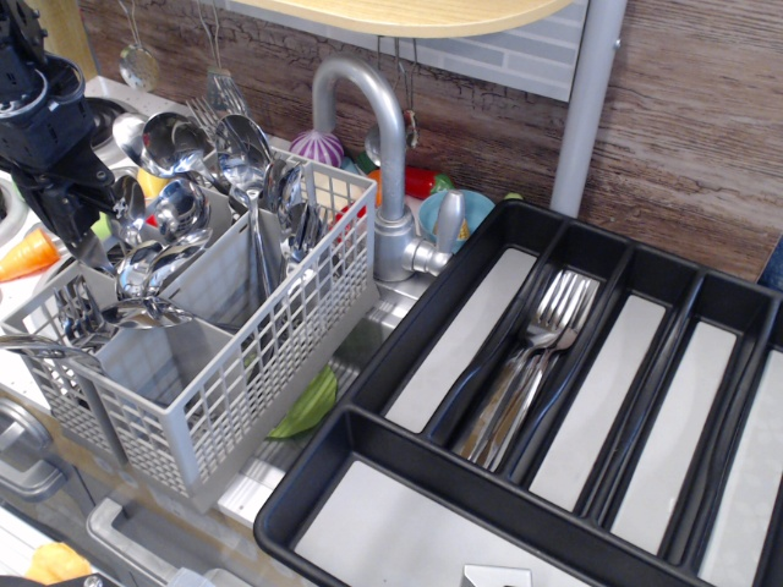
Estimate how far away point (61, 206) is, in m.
0.439
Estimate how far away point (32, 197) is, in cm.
45.1
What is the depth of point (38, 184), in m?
0.451
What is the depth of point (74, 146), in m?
0.435
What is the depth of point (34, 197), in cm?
45.2
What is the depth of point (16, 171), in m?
0.443
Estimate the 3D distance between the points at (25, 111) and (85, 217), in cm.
9.2
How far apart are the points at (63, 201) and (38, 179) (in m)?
0.029
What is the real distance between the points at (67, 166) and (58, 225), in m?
0.068
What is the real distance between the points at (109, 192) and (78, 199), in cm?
2.9
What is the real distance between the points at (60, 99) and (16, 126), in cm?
2.9
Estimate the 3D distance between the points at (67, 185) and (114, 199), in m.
0.029
